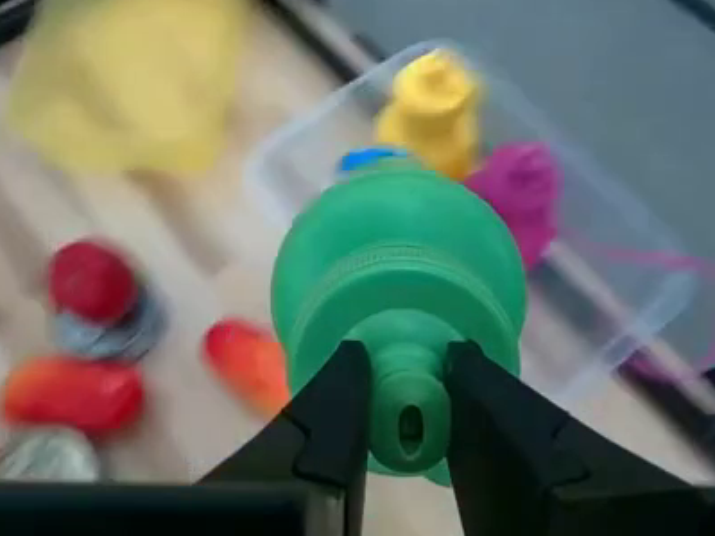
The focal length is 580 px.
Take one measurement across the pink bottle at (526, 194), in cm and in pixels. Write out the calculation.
Real span ≈ 6.7 cm
Opposite edges: (494, 150), (554, 233)
Span in pixels = √((554 - 494)² + (233 - 150)²) = 102 px
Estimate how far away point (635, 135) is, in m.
1.59
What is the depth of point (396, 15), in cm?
178.4
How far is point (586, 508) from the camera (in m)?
0.05
